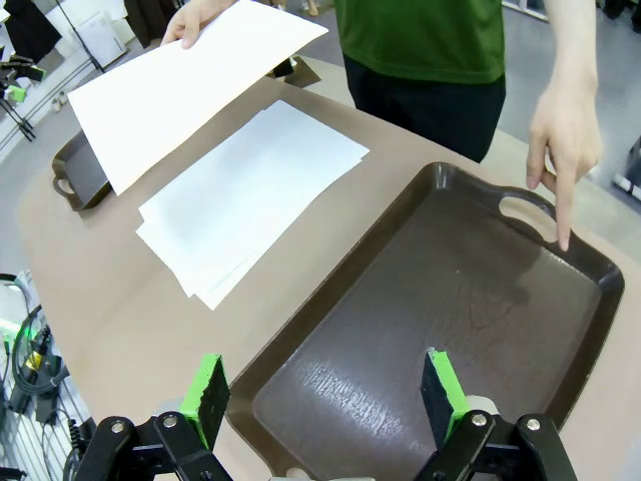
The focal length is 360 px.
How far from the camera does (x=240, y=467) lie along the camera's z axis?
32.5 centimetres

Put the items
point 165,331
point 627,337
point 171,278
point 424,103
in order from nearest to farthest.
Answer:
1. point 627,337
2. point 165,331
3. point 171,278
4. point 424,103

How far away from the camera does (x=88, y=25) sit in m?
2.813

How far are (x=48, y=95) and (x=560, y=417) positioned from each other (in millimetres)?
4808

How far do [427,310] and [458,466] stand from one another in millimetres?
304

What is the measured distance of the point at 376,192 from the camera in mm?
457

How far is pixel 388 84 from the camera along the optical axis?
63.0 centimetres

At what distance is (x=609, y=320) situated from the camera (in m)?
0.290

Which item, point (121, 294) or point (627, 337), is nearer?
point (627, 337)

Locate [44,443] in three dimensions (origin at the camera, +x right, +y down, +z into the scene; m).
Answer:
(-0.573, 0.398, 0.506)

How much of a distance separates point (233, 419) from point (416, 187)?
327 millimetres

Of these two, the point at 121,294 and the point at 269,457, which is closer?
the point at 269,457

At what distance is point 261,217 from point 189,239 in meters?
0.109

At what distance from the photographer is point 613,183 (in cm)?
129.8

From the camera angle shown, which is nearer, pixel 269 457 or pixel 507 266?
pixel 269 457

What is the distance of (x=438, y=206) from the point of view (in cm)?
42.0

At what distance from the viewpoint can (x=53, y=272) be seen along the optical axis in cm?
52.3

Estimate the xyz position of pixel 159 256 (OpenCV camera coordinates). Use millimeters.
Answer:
(-231, 8, 481)

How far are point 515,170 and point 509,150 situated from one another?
12.8 centimetres

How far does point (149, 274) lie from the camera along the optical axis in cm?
47.0

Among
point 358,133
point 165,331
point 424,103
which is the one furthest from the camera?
point 424,103

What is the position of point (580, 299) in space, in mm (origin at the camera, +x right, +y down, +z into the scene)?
(287, 54, 327)

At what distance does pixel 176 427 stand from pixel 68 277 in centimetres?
57.6
